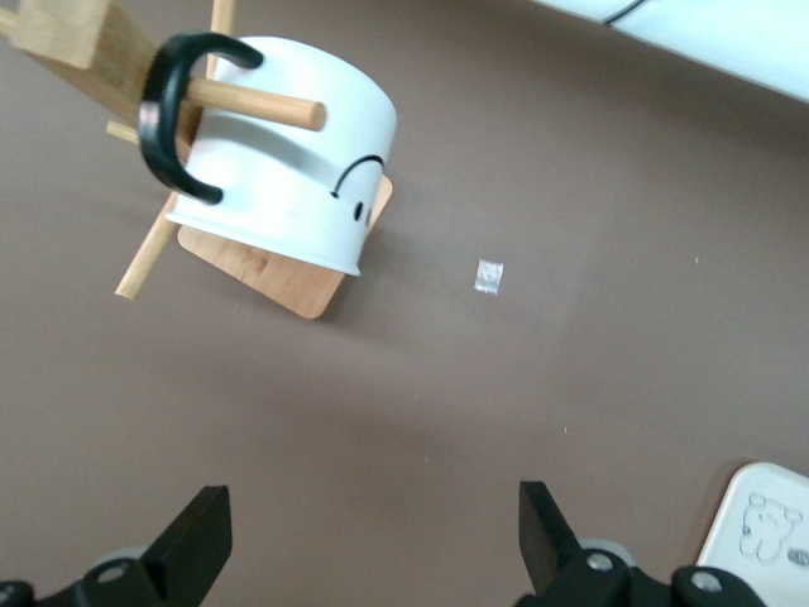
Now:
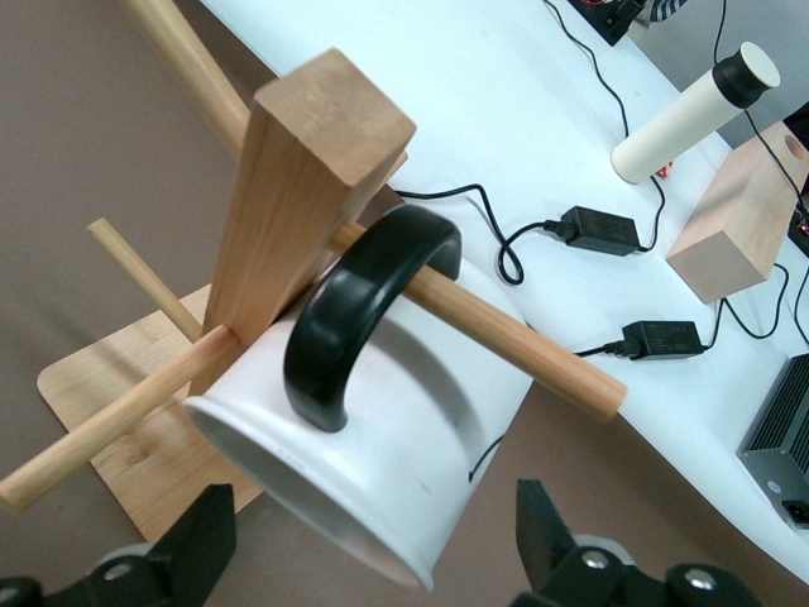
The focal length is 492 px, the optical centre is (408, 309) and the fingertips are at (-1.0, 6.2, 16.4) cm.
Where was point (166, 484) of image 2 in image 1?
[287, 275]
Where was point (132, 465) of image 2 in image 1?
[261, 271]
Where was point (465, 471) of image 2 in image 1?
[324, 193]
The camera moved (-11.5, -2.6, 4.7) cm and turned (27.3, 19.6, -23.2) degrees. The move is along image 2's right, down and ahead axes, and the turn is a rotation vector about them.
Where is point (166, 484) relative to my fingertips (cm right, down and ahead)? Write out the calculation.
Match in image 1: (287, 275)
Lens distortion: small
Corrected for the turn = (287, 275) rotated by (-27.3, -19.6, 23.2) degrees = (47, 432)
Parallax in x = 47 - 166 = -119 px
Pixels from centre = 47 - 408 = -361 px
Depth = (focal length * move right - pixels from centre * move ahead) / parallax = (492 * (-11.5) - (-361) * 4.7) / (-119) = (-5658 - (-1696.7)) / (-119) = -3961.3 / (-119) = 33.3 cm
Right of the camera: about -16.6 cm
Down from the camera: about 12.1 cm
From the fingertips = (right, down, depth) - fingertips = (-16.6, 12.1, 33.3) - (-1.0, 6.2, 16.4) = (-15.6, 5.9, 16.9) cm
Between the fingers? no
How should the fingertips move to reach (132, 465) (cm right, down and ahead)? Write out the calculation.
Match in image 1: (261, 271)
Lens distortion: small
Corrected for the turn = (261, 271) rotated by (-27.3, -19.6, 23.2) degrees = (17, 415)
Parallax in x = 17 - 132 = -115 px
Pixels from centre = 17 - 408 = -391 px
Depth = (focal length * move right - pixels from centre * move ahead) / parallax = (492 * (-11.5) - (-391) * 4.7) / (-115) = (-5658 - (-1837.7)) / (-115) = -3820.3 / (-115) = 33.2 cm
Right of the camera: about -18.9 cm
Down from the camera: about 10.7 cm
From the fingertips = (right, down, depth) - fingertips = (-18.9, 10.7, 33.2) - (-1.0, 6.2, 16.4) = (-17.9, 4.5, 16.8) cm
Between the fingers? no
